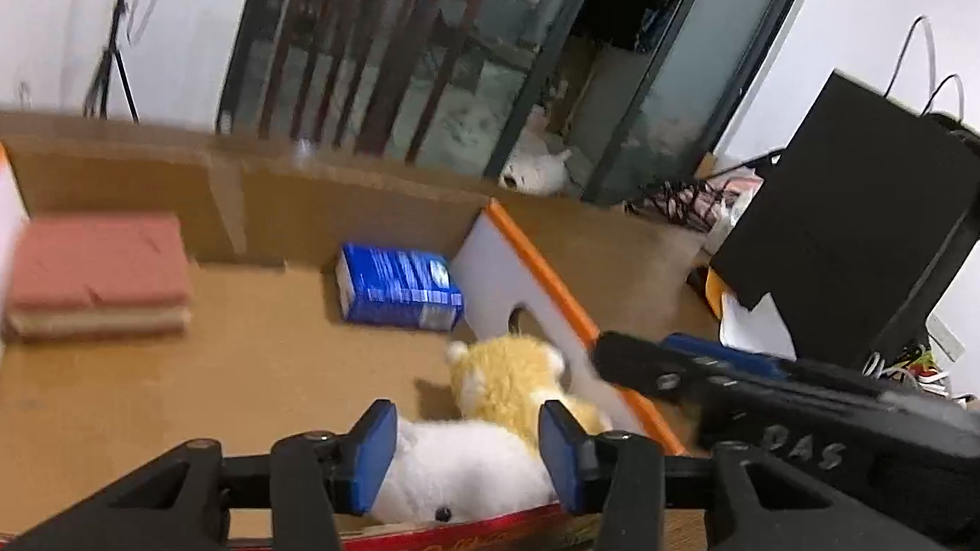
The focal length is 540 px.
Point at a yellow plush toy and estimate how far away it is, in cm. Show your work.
Location: (516, 376)
Edge pixels: (460, 414), (563, 372)
Apparent span = sqrt((563 - 460)**2 + (414 - 372)**2) = 111 px
Actual span ~ 5.7 cm
Depth = focal length * actual span / apparent span = 540 * 5.7 / 111 = 27.7 cm
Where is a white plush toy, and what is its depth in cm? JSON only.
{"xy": [459, 469], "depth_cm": 19.6}
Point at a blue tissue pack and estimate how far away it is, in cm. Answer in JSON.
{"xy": [398, 288], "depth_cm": 32.0}
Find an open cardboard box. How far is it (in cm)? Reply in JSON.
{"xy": [115, 376], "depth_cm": 21.2}
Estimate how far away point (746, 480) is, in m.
0.079
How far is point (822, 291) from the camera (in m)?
0.495
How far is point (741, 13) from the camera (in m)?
2.113
